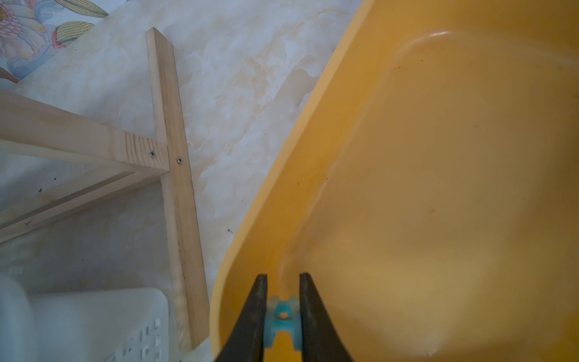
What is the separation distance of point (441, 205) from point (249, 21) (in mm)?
216

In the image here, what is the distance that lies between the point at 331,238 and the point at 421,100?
10.6cm

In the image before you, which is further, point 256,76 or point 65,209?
point 65,209

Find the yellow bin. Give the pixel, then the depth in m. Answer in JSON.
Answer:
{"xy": [438, 188], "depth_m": 0.127}

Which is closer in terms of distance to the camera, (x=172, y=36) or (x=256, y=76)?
(x=256, y=76)

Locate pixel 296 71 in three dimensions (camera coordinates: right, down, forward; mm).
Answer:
(12, -82, 174)

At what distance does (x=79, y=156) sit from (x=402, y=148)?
200 millimetres

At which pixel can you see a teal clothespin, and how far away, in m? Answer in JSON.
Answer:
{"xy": [283, 322], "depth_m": 0.075}

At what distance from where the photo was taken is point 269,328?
74 mm

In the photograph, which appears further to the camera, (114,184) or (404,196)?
(114,184)

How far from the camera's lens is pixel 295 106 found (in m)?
0.169

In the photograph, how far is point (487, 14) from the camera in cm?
12.0

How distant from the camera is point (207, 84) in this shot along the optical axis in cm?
20.0

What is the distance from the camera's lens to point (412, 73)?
14.0 cm

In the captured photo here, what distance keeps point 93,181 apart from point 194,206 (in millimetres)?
91

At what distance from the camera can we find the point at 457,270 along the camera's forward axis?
11.8 cm

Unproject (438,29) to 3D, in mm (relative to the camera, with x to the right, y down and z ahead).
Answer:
(104, -89, 134)

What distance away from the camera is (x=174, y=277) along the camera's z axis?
0.154 m

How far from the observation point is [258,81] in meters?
0.183
